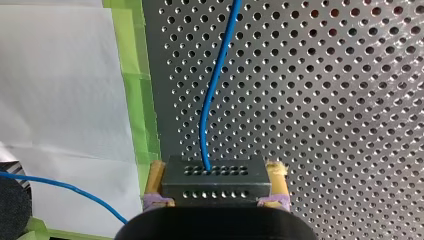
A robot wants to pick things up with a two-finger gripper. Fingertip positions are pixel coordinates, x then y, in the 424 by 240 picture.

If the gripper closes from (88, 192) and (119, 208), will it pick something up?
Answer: No

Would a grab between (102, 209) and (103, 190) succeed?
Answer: Yes

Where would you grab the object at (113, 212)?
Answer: [[99, 208], [110, 192]]

